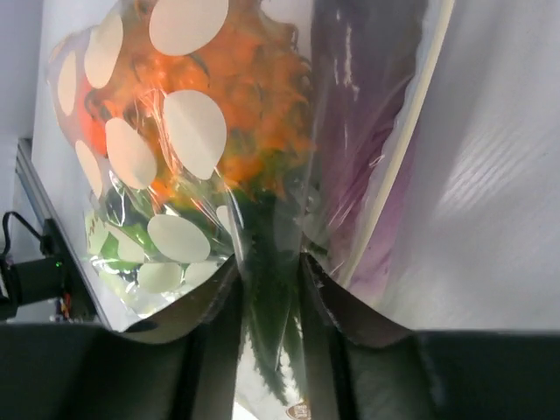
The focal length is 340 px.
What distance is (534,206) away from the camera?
0.425 ft

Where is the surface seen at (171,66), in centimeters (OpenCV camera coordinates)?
(-3.5, -4.8, 11.0)

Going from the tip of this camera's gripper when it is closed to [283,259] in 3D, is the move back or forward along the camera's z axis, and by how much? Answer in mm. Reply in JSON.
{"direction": "back", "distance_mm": 27}

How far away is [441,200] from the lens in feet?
0.498

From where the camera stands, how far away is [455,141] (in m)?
0.146

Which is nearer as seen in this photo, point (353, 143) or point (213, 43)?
point (213, 43)

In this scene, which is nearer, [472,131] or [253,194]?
[253,194]

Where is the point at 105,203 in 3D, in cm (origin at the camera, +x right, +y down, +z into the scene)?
(-7.7, -0.4, 15.0)

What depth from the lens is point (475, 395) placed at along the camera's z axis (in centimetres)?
2.9

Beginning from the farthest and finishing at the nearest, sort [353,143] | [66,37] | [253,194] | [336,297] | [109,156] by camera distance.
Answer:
1. [66,37]
2. [353,143]
3. [109,156]
4. [253,194]
5. [336,297]

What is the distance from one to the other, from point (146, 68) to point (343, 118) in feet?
0.284

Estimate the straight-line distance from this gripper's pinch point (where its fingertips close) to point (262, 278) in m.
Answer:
0.027

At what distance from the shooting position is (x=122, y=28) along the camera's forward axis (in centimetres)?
11.9

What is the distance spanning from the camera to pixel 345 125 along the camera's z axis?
0.159 m

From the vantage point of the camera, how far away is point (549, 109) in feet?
0.405

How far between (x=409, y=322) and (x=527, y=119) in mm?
102

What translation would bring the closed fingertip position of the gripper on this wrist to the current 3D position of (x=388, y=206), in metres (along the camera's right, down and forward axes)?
(0.056, -0.023, 0.018)

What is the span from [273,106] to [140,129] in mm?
49

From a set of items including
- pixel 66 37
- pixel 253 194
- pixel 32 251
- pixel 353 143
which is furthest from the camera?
pixel 32 251

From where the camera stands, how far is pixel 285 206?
11.8 cm

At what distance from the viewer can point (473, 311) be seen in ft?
0.485

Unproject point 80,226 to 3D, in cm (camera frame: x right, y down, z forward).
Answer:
(-27.5, 1.8, 46.8)

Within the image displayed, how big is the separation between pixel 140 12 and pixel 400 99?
0.366 feet

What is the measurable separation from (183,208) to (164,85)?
4.4 cm

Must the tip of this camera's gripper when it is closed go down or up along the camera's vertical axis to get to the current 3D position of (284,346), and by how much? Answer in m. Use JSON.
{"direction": "down", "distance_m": 0.030}

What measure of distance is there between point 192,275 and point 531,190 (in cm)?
13.9
